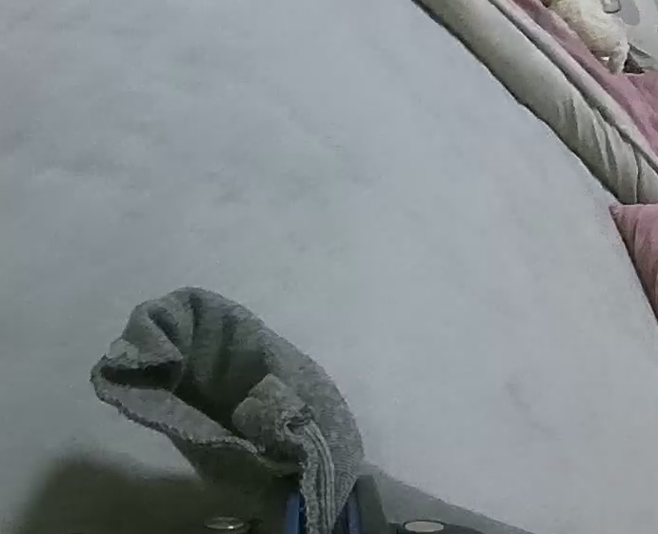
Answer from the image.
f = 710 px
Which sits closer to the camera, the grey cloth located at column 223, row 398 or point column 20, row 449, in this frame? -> the grey cloth located at column 223, row 398
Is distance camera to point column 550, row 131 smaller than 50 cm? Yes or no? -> no
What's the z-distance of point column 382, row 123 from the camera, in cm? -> about 58.1 cm
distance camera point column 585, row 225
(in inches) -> about 34.4 in
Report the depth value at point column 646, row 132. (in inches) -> about 45.7 in
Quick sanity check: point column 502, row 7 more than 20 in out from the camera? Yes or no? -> yes
